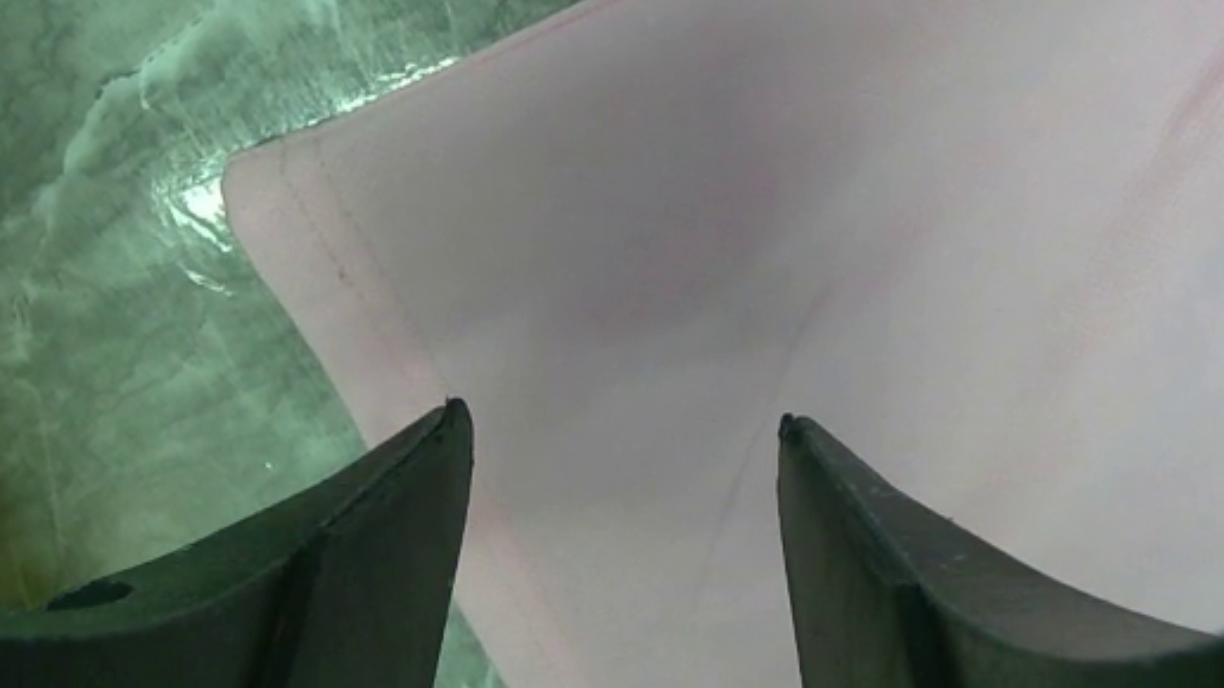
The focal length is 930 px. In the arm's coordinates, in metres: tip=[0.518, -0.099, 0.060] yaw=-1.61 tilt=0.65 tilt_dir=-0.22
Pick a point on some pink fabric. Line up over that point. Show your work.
Pink fabric: pixel (1002, 162)
Going straight down, the gripper lands at: (602, 358)
Error right in the picture: about 0.082 m
Error up in the picture: about 0.040 m
Picture right, in the arm's axes = (cos(yaw), sin(yaw)) = (cos(-1.61), sin(-1.61)) = (-0.039, -0.999)
Picture up, in the arm's axes = (-sin(yaw), cos(yaw)) = (0.999, -0.039)
Move = error right * picture right + error up * picture up = 0.082 * (-0.039, -0.999) + 0.040 * (0.999, -0.039) = (0.037, -0.083) m
Target = tip + move = (0.518, -0.099) + (0.037, -0.083) = (0.555, -0.182) m
Length of the move = sqrt(0.037^2 + (-0.083)^2) = 0.091 m
Lined up already (within 0.02 m)? 0.091 >= 0.02, so no
